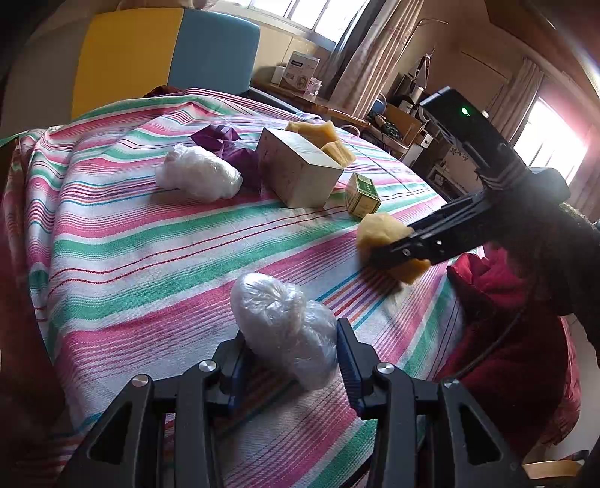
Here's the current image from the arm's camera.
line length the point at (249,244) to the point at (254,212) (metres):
0.042
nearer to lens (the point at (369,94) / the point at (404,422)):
point at (404,422)
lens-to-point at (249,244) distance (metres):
0.166
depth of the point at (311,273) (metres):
0.169
